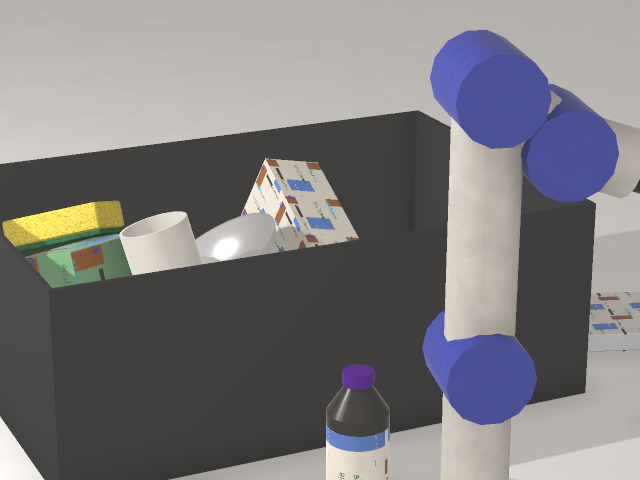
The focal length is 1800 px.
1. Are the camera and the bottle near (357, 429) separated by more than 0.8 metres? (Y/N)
Y
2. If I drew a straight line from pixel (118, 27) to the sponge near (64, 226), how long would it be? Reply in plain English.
The real-world distance between pixel (118, 27) and the sponge near (64, 226) is approximately 1.7 metres.
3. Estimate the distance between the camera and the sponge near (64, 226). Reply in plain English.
The sponge near (64, 226) is at a depth of 1.9 metres.
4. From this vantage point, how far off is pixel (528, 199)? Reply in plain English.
Along the camera's viewing axis, pixel (528, 199) is 2.0 metres out.
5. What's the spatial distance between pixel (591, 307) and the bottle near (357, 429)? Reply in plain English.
The segment joining pixel (591, 307) and the bottle near (357, 429) has a length of 0.6 metres.
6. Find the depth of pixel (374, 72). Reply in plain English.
The camera is separated from pixel (374, 72) by 3.3 metres.
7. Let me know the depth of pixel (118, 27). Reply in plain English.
The depth of pixel (118, 27) is 3.6 metres.
